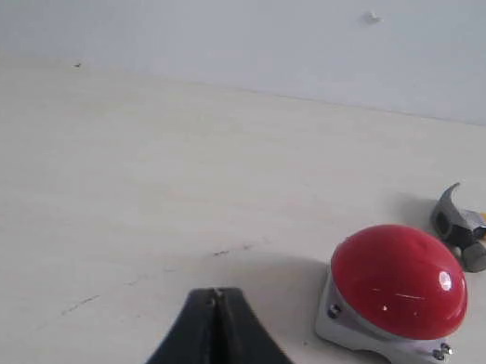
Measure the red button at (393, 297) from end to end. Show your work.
Actual size ≈ 8.6 cm
Opposite edges: (374, 352), (419, 229)
Size in the image = √((419 - 374)² + (352 - 229)²) = 131 px
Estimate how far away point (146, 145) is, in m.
0.518
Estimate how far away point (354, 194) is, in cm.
48.4
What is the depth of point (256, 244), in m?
0.398
